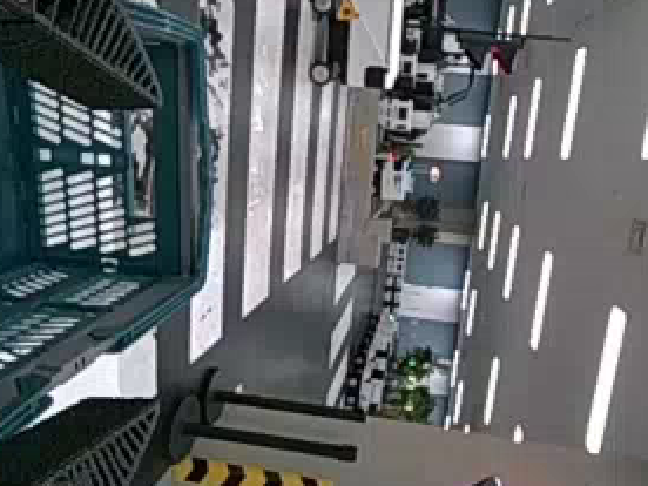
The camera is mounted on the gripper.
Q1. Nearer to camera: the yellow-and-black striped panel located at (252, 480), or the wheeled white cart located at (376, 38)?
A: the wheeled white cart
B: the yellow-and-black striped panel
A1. B: the yellow-and-black striped panel

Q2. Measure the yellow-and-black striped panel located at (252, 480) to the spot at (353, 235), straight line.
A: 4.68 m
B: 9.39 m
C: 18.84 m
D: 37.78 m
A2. A: 4.68 m

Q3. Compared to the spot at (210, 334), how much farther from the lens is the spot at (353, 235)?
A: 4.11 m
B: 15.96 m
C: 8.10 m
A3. A: 4.11 m

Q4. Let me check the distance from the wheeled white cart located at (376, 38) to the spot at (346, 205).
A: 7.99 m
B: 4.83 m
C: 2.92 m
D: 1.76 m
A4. C: 2.92 m

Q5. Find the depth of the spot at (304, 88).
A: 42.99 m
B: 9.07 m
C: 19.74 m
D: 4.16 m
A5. D: 4.16 m

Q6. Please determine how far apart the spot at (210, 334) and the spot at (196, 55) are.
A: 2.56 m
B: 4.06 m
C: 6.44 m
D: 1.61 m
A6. A: 2.56 m

